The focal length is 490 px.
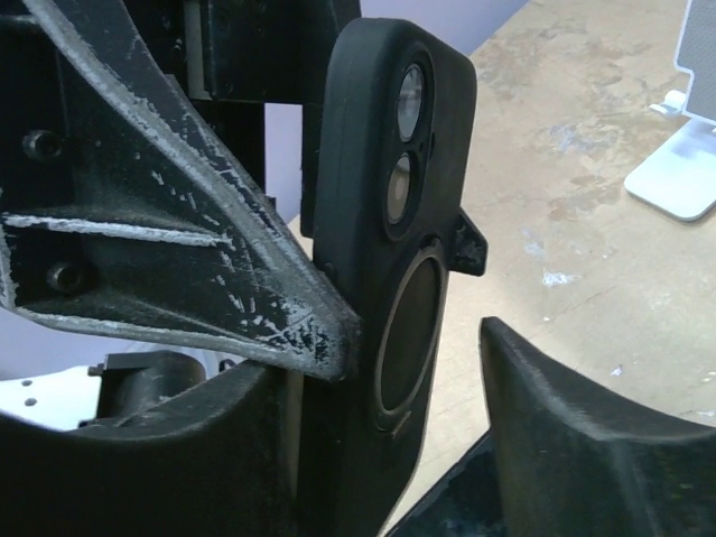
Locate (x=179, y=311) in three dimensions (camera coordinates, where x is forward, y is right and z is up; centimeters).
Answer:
(10.7, -3.8, -0.9)

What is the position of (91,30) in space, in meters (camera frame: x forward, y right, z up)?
(0.096, -0.050, 0.045)

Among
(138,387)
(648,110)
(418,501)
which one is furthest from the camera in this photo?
(648,110)

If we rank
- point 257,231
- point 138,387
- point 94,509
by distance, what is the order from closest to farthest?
point 94,509 → point 257,231 → point 138,387

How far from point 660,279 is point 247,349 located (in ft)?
1.024

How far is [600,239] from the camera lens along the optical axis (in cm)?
35.6

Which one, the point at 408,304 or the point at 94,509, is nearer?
the point at 94,509

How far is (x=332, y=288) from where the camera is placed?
0.316 feet

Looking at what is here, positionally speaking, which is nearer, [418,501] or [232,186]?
[232,186]

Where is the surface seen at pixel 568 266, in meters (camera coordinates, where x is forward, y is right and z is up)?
(0.360, 0.162, 0.002)

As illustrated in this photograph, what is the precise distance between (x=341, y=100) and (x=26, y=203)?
7.0 cm

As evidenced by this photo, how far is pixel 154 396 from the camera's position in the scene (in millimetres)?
346

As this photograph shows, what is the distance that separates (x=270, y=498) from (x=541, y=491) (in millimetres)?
53

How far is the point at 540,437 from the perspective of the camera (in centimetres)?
8.5

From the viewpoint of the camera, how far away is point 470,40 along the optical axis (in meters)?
0.604

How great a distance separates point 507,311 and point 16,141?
329 millimetres

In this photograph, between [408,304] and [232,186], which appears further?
[408,304]

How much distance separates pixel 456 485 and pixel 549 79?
0.401 metres

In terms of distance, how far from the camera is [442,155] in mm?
120

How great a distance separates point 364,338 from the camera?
105 mm

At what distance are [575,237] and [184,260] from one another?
1.114 feet

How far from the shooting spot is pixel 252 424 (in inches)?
3.44

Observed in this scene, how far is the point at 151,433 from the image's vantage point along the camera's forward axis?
0.217ft
